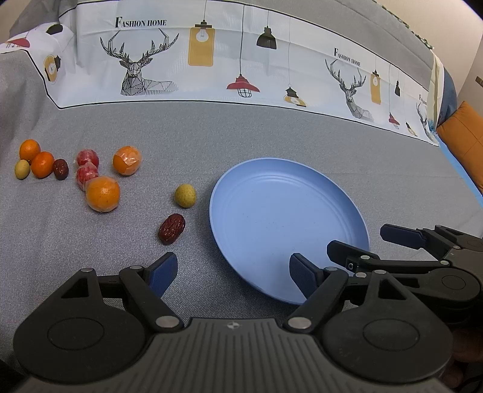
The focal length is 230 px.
Estimate the distance between the camera and the wrinkly red date near x=171, y=228. Measure in inches. Round it. 8 inches
What's the small yellow-green ball near x=185, y=194's width in inches? Round it. 1 inch
closest to cam between the orange near x=103, y=191 and the round blue plastic plate? the orange
